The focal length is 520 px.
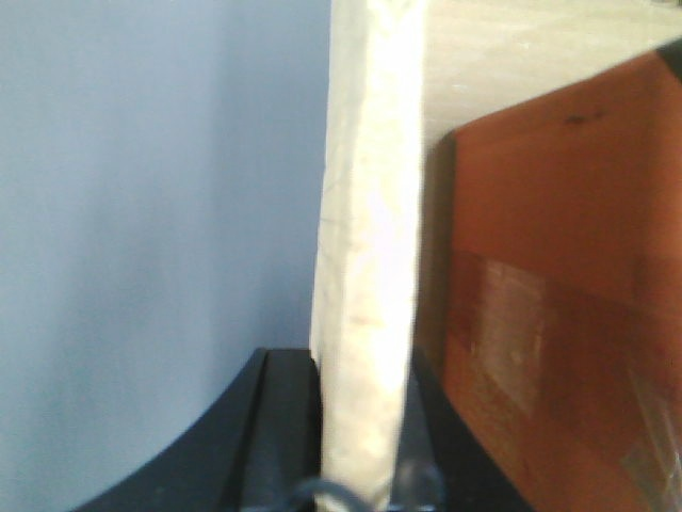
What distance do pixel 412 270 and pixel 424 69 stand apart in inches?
6.60

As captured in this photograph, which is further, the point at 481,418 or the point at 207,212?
the point at 207,212

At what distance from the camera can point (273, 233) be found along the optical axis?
0.424 meters

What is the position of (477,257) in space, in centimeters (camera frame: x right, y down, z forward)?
(5.5, 0.9, 19.4)

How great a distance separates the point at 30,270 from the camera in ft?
1.284

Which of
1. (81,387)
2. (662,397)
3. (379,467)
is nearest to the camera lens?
(379,467)

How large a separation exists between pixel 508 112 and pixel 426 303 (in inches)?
3.86

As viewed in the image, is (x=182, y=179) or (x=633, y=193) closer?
(x=633, y=193)

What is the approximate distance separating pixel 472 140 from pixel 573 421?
0.104 meters

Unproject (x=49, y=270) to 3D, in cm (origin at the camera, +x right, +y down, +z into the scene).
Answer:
(-20.6, 2.8, 39.4)

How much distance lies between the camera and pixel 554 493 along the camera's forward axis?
14.7 centimetres

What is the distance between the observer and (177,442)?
0.264 ft

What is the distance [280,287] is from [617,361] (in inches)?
12.45

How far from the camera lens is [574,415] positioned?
139 millimetres

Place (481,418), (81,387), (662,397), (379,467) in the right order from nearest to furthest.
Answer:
(379,467) → (662,397) → (481,418) → (81,387)

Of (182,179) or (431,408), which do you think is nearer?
(431,408)

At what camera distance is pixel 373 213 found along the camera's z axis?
0.251ft

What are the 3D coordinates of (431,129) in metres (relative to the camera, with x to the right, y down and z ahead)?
(0.044, -0.044, 0.225)

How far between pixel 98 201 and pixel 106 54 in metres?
0.119

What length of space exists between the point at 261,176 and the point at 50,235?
16.4cm

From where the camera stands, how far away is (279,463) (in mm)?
79

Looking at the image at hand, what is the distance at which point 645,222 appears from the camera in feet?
0.368

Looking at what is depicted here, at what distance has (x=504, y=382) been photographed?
0.571ft
